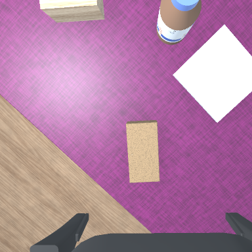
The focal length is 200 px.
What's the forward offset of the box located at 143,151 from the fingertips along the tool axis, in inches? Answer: About 6.9 inches.
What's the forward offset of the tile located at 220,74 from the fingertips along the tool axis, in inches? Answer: About 7.7 inches.
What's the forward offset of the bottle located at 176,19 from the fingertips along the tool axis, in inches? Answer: About 4.3 inches.
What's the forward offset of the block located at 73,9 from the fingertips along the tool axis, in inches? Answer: About 6.4 inches.
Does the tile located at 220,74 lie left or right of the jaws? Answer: Right, as far as I can tell.
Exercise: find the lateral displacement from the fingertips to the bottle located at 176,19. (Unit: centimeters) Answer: Just about 2.9 centimeters right.
